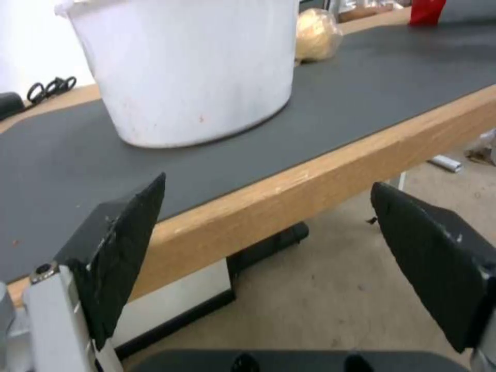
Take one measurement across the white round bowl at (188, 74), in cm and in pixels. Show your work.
Actual span ~ 17.4 cm
Opposite edges: (92, 74), (293, 74)
Apparent span = 293 - 92 = 201 px
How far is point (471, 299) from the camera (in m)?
0.073
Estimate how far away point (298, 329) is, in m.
0.945
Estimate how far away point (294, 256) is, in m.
1.216
